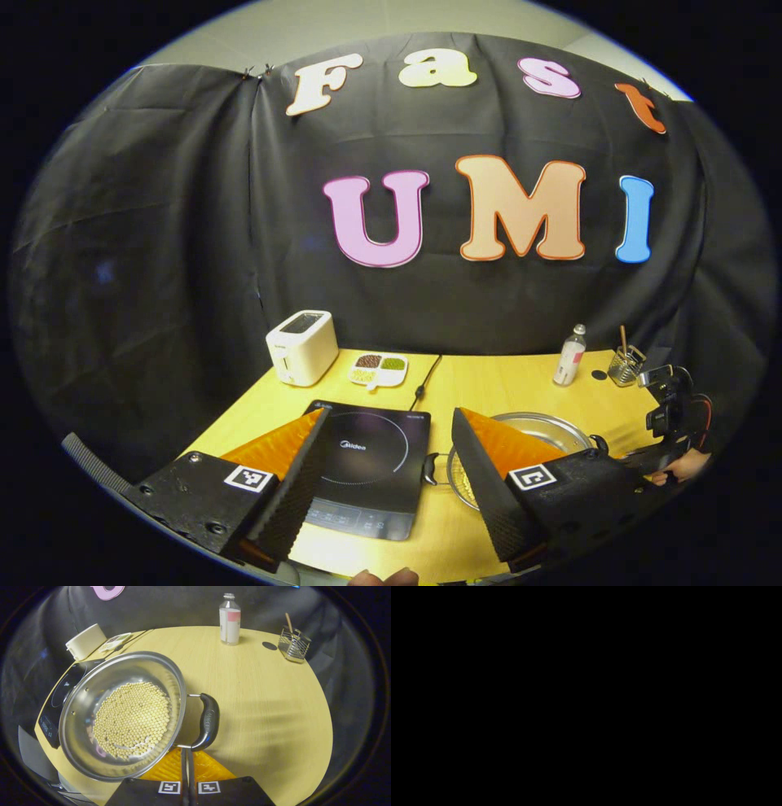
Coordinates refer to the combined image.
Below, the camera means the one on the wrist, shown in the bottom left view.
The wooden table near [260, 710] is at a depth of 22 centimetres.
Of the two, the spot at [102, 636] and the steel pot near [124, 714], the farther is the spot at [102, 636].
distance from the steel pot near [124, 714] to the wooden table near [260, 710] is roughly 27 centimetres
